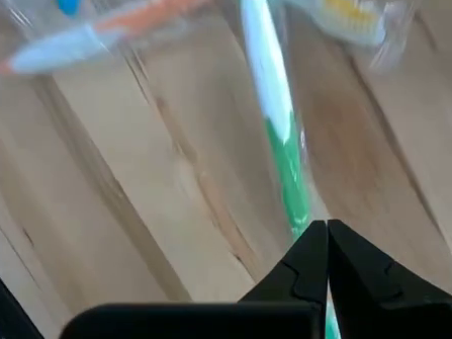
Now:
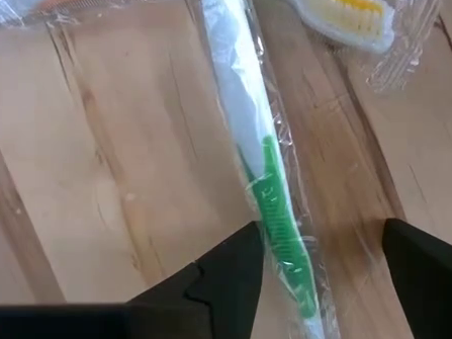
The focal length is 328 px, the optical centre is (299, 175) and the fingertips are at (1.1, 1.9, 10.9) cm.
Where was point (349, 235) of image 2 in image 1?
[369, 181]
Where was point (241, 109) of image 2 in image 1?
[270, 92]
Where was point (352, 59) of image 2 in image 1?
[358, 52]
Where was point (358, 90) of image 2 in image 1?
[363, 75]
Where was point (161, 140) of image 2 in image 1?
[221, 127]
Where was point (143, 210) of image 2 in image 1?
[215, 184]
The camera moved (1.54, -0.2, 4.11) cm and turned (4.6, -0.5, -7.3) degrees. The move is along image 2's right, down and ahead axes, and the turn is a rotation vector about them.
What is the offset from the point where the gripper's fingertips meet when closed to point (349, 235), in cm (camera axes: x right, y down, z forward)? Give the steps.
Same point in image 1: (369, 181)
Lens distortion: small
Corrected for the turn = (369, 181) rotated by (-4.6, 0.5, 7.3) degrees = (369, 217)
Parallax in x = 369 - 349 = 20 px
Pixels from centre = 369 - 299 = 70 px
Depth = (focal length * move right - pixels from centre * move ahead) / parallax = (328 * 1.54 - 70 * 4.11) / 20 = (505.12 - 287.7) / 20 = 217.42 / 20 = 10.9 cm
Right of the camera = (x - centre x) * depth / focal length = (349 - 299) * 10.9 / 328 = 1.7 cm
Down from the camera = (y - centre y) * depth / focal length = (235 - 175) * 10.9 / 328 = 2.0 cm
Offset = (right, down, depth) - fingertips = (1.7, 2.0, 10.9) - (1.1, 1.9, 10.9) = (0.6, 0.1, 0.0) cm
If I closed now, would that point be between the fingertips? yes
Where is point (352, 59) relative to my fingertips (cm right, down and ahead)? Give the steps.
Same point in image 1: (358, 52)
Lens distortion: small
Corrected for the turn = (358, 52) rotated by (-4.6, 0.5, 7.3) degrees = (373, 89)
Parallax in y = 89 - 59 = 30 px
Pixels from centre = 89 - 175 = -86 px
Depth = (focal length * move down - pixels from centre * move ahead) / parallax = (328 * (-0.2) - (-86) * 4.11) / 30 = (-65.6 - (-353.46)) / 30 = 287.86 / 30 = 9.6 cm
Right of the camera = (x - centre x) * depth / focal length = (352 - 299) * 9.6 / 328 = 1.6 cm
Down from the camera = (y - centre y) * depth / focal length = (59 - 175) * 9.6 / 328 = -3.4 cm
Offset = (right, down, depth) - fingertips = (1.6, -3.4, 9.6) - (1.1, 1.9, 10.9) = (0.5, -5.3, -1.3) cm
If I closed now, would that point be between the fingertips? no
